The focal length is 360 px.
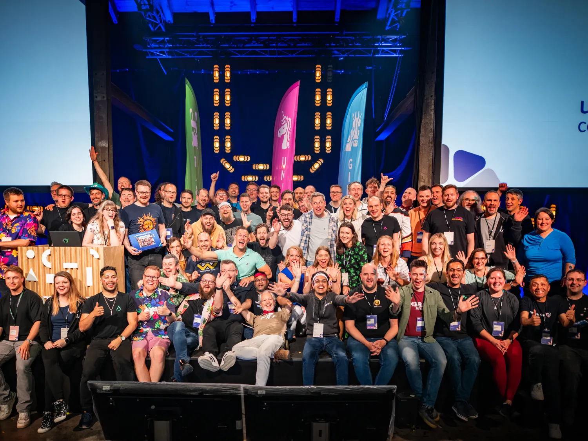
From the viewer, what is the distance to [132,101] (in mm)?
7192

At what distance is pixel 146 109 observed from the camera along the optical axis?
7482 mm

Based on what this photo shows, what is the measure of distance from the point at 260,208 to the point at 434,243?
2533mm

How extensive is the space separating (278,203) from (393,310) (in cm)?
264

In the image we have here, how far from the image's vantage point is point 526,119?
215 inches

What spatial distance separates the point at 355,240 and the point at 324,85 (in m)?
5.96

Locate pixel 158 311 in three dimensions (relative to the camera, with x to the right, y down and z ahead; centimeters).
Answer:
(-134, 90, 351)

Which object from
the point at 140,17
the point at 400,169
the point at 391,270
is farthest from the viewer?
the point at 400,169

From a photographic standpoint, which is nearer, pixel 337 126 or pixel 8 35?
pixel 8 35

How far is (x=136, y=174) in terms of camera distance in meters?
7.45

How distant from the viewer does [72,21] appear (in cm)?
504

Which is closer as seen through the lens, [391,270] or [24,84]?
[391,270]

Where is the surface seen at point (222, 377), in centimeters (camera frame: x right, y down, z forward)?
(-69, 149, 341)

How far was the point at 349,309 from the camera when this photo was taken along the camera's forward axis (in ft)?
12.0

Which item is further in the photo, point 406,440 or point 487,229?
point 487,229

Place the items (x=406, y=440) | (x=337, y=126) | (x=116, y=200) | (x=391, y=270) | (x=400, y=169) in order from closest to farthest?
1. (x=406, y=440)
2. (x=391, y=270)
3. (x=116, y=200)
4. (x=400, y=169)
5. (x=337, y=126)

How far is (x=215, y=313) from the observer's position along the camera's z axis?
12.1 feet

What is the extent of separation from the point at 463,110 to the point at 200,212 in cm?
402

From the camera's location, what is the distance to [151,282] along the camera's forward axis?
3.49 m

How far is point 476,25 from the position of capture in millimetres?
5383

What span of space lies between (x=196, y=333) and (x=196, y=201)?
11.7ft

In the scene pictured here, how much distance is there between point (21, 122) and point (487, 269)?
642 centimetres

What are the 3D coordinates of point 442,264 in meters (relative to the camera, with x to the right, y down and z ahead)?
(1.65, 0.49, 4.22)
